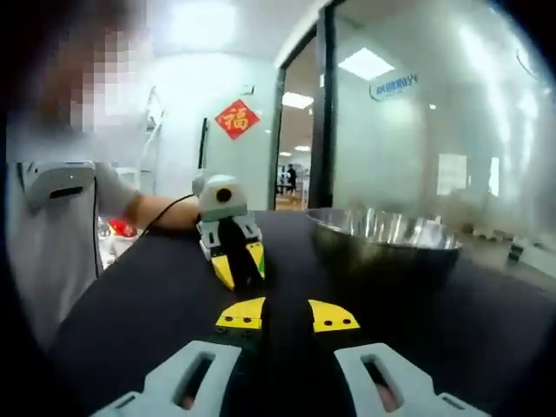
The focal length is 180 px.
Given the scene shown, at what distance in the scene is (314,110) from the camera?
3.102 feet

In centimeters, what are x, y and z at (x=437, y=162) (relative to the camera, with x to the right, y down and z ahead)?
(43.9, -14.6, 38.5)

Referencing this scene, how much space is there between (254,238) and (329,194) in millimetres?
742

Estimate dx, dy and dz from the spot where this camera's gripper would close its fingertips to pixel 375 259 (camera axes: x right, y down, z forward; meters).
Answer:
(0.058, -0.019, 0.000)

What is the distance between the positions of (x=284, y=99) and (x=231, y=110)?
581mm

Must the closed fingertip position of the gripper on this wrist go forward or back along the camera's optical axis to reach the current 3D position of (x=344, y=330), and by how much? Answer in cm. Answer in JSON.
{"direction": "back", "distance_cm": 5.8}

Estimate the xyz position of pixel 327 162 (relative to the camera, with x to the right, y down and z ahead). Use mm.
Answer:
(216, -264, 913)

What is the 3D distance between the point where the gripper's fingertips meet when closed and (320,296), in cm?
8.5

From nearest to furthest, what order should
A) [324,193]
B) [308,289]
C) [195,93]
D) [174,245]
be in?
[308,289] < [174,245] < [324,193] < [195,93]

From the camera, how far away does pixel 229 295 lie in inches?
7.24

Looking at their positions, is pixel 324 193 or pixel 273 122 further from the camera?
pixel 273 122

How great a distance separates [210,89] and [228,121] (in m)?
0.490

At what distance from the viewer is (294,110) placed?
1.737 m

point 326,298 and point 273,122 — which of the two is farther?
point 273,122

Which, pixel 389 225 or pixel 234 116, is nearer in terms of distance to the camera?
pixel 389 225

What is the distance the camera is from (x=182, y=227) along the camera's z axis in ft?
1.235

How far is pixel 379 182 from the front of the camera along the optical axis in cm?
62.5

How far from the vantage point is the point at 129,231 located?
121.6cm

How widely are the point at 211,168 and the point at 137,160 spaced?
79.4 centimetres

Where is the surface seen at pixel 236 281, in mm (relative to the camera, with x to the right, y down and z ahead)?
(-63, 87, 214)

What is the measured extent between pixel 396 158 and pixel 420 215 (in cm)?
21.1

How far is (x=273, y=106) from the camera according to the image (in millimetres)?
1744

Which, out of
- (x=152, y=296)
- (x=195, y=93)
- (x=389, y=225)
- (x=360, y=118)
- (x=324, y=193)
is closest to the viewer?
(x=152, y=296)

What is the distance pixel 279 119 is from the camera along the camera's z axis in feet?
5.827

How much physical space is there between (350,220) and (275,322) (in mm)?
178

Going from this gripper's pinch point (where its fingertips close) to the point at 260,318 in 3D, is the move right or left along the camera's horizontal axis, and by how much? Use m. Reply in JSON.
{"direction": "left", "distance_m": 0.024}

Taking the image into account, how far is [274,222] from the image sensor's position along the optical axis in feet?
1.853
